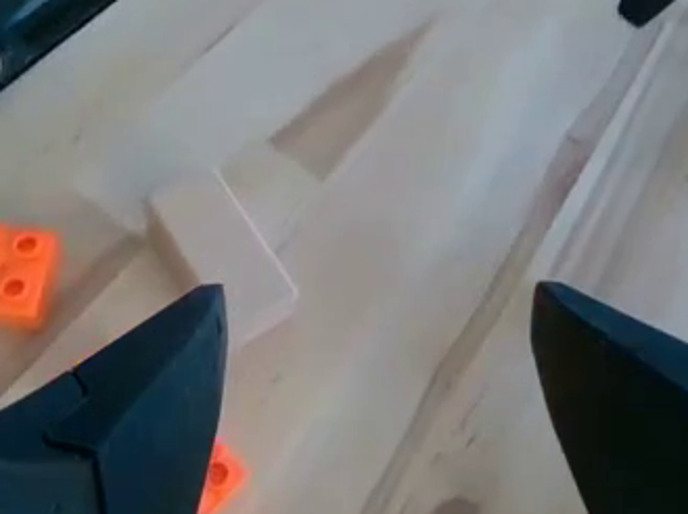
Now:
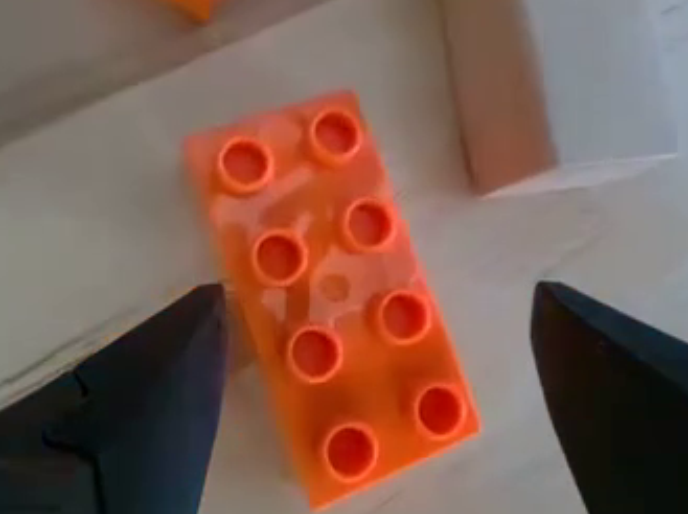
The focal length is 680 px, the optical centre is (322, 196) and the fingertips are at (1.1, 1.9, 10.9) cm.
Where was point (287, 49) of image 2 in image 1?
[96, 318]
